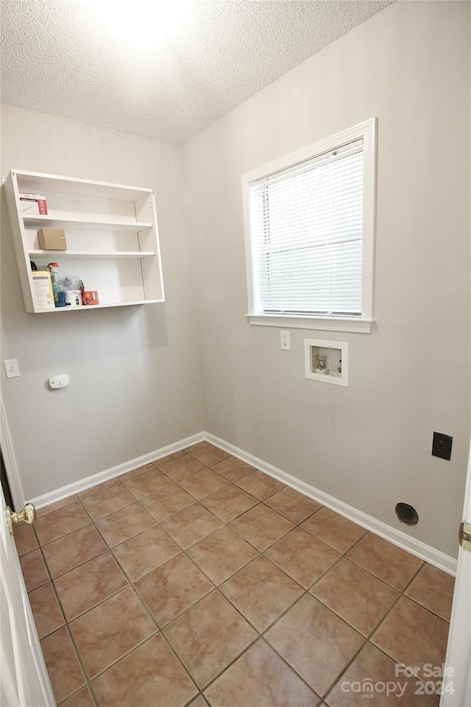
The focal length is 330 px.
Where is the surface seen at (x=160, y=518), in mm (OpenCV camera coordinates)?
(-491, 1082, 2203)

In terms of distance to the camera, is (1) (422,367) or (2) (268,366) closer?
(1) (422,367)

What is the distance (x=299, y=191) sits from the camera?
2.01 m

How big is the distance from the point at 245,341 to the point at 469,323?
1.47 m

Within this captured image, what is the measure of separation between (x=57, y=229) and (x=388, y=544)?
267 centimetres

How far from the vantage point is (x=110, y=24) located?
146cm

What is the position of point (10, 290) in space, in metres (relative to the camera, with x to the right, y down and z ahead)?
(-1.41, -0.40, 2.11)

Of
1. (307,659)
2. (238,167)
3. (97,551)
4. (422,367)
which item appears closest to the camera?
(307,659)

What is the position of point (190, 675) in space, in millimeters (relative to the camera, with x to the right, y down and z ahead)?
(-176, 1250, 1300)

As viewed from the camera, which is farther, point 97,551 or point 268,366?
point 268,366

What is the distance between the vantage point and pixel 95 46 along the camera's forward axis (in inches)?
62.1

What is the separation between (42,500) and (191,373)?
4.84 ft

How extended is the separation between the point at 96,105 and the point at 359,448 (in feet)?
8.64

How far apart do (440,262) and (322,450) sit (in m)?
1.29

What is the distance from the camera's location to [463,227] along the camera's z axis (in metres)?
1.39

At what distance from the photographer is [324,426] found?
7.01 feet

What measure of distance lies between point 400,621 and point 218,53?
2.81 metres

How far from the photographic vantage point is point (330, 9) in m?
1.48

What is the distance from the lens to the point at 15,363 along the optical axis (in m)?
2.18

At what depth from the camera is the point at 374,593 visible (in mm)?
1582

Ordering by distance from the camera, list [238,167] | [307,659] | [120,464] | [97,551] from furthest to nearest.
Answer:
[120,464], [238,167], [97,551], [307,659]

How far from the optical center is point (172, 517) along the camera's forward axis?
2.20m

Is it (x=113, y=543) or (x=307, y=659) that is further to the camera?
(x=113, y=543)
